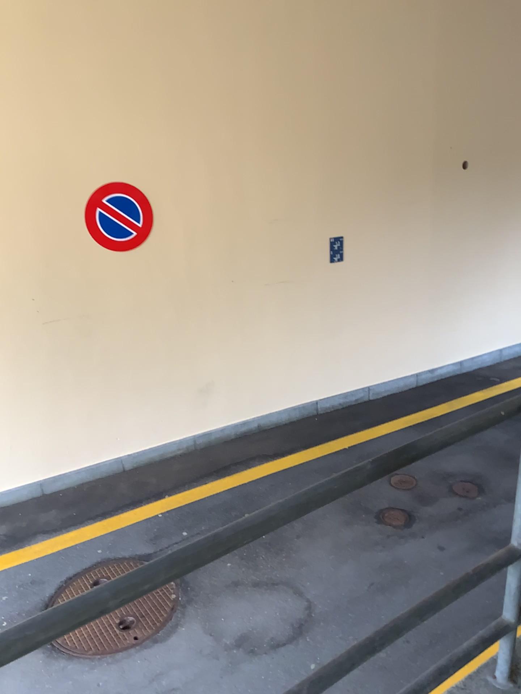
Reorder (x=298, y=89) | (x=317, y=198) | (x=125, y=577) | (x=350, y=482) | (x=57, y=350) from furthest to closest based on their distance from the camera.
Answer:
(x=317, y=198) → (x=298, y=89) → (x=57, y=350) → (x=350, y=482) → (x=125, y=577)

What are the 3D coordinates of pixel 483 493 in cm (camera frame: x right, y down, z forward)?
(159, 110, 408)

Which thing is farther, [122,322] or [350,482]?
[122,322]

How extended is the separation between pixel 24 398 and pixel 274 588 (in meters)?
2.26

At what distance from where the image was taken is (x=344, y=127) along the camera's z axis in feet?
15.8

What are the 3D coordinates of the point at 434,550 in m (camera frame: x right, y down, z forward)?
(1.09, 1.32, 3.59)

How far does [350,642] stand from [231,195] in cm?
324

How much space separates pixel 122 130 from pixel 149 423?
230 centimetres

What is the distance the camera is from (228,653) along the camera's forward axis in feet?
9.69

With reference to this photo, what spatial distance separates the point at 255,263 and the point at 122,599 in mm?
4146

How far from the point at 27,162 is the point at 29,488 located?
2.42 meters

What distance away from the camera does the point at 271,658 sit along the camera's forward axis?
2.90 m

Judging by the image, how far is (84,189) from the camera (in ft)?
13.3

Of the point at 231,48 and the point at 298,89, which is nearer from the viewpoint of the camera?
the point at 231,48

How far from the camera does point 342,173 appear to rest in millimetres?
4930

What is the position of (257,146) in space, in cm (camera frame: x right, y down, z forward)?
(-1, -154, 457)

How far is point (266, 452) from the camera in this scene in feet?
16.4

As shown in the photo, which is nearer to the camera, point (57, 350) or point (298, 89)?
point (57, 350)

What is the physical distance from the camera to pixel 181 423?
16.1 feet

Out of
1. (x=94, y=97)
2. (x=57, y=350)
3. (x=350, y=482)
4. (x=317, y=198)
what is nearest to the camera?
(x=350, y=482)

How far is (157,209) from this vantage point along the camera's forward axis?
4332 mm

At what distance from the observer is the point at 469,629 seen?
287 cm

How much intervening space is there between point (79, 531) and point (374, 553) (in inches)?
80.0
